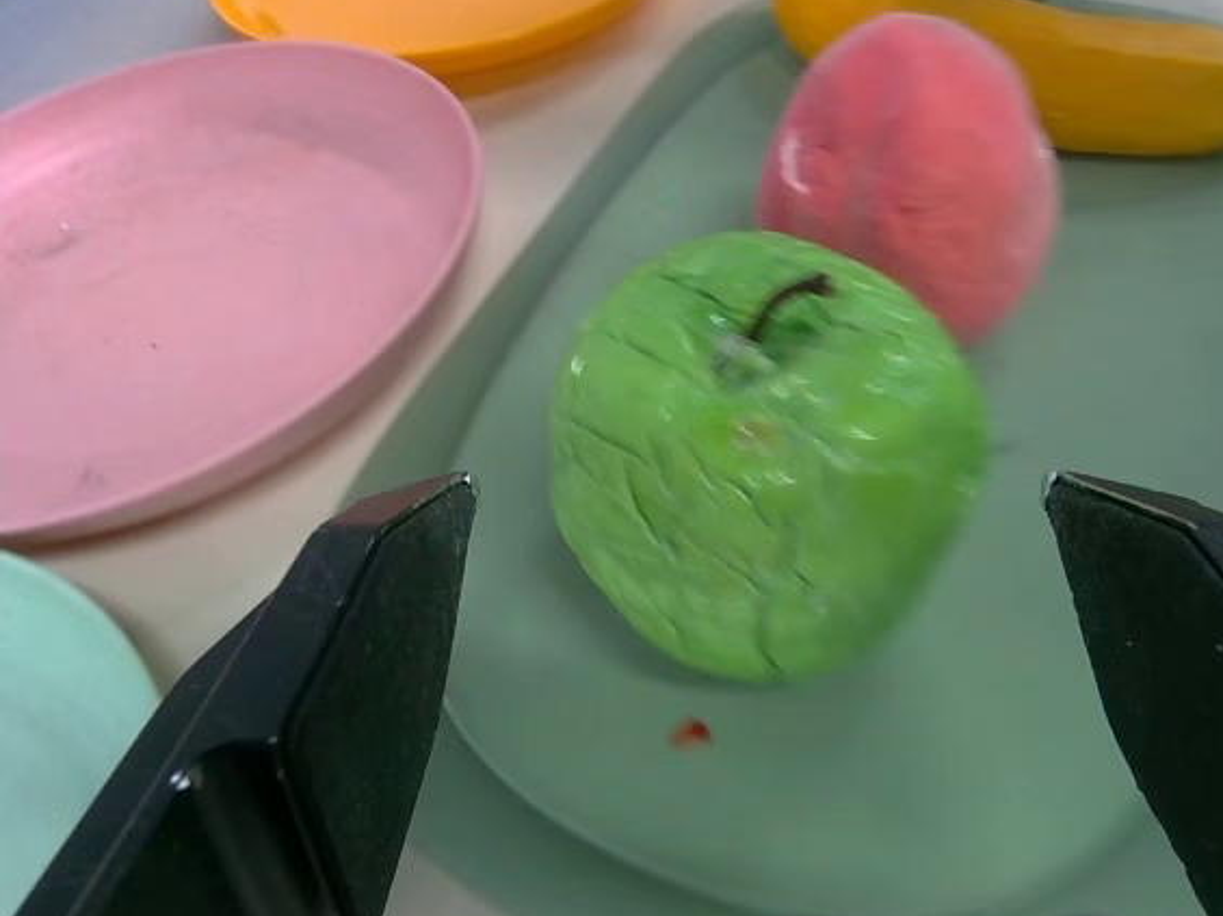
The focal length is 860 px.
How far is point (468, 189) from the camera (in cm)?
23.9
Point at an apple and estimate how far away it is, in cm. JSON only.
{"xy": [767, 423], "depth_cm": 12.1}
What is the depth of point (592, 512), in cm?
13.7
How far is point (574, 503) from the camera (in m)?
0.14
